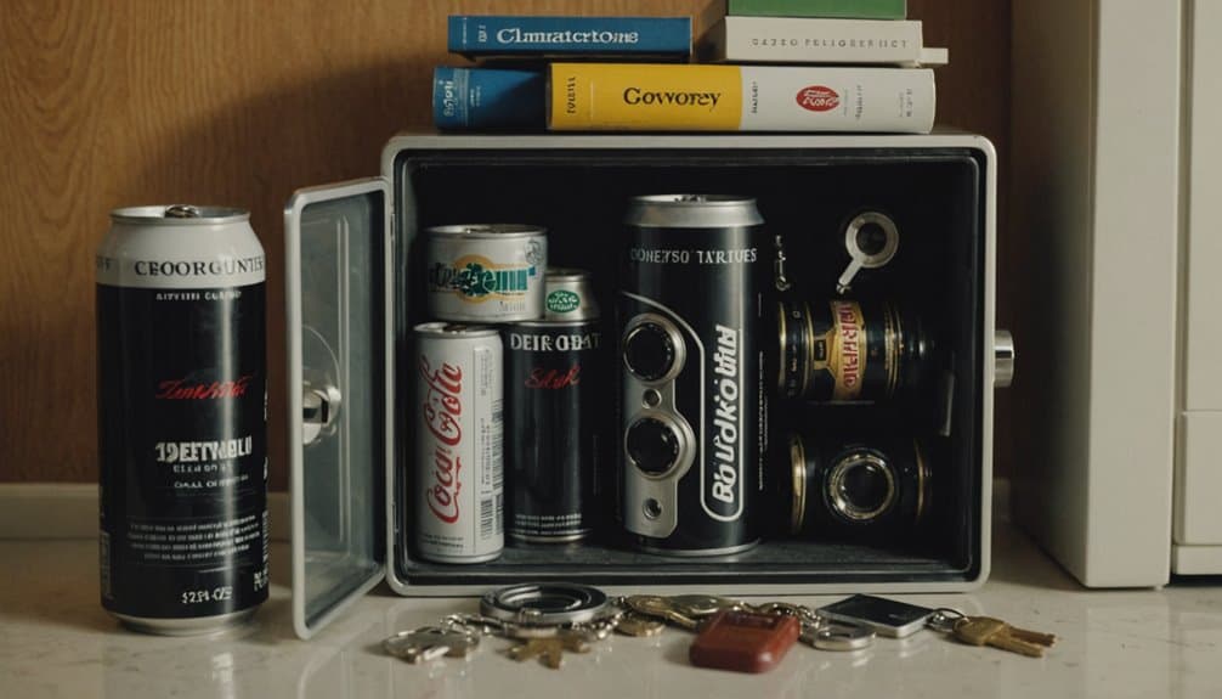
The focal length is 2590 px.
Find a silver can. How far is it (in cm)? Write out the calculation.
Position in the image: (181, 418)
Opposite edges: (181, 206), (185, 635)
Size in pixels = √((185 - 181)² + (635 - 206)²) = 429 px
Actual size ≈ 17.2 cm
Distance = focal length · actual size / size in pixels = 2590 · 17.2 / 429 = 103.8 cm
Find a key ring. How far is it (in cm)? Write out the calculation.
Position in the image: (546, 604)
Opposite edges: (479, 606), (610, 604)
Size in pixels = √((610 - 479)² + (606 - 604)²) = 131 px
Actual size ≈ 5.4 cm
Distance = focal length · actual size / size in pixels = 2590 · 5.4 / 131 = 106.8 cm
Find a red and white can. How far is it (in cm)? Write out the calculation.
Position in the image: (459, 443)
Opposite edges: (457, 325), (459, 562)
Size in pixels = √((459 - 457)² + (562 - 325)²) = 237 px
Actual size ≈ 10.1 cm
Distance = focal length · actual size / size in pixels = 2590 · 10.1 / 237 = 110.4 cm
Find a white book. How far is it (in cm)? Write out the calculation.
Position in the image: (818, 43)
Opposite edges: (700, 38), (948, 52)
Size in pixels = √((948 - 700)² + (52 - 38)²) = 248 px
Actual size ≈ 10.4 cm
Distance = focal length · actual size / size in pixels = 2590 · 10.4 / 248 = 108.6 cm
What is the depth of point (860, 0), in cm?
108.8
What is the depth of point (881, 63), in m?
1.099
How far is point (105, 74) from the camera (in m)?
1.218
